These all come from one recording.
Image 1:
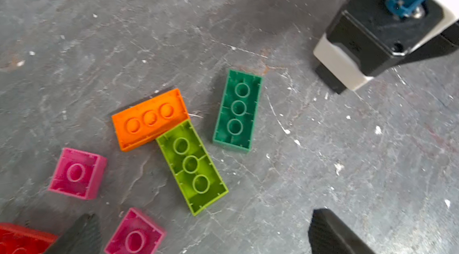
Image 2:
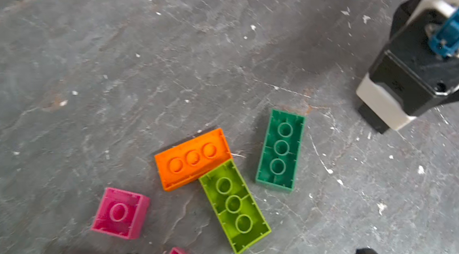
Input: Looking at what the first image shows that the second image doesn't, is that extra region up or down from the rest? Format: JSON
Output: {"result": "down"}
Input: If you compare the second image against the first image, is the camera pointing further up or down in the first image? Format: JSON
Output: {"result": "down"}
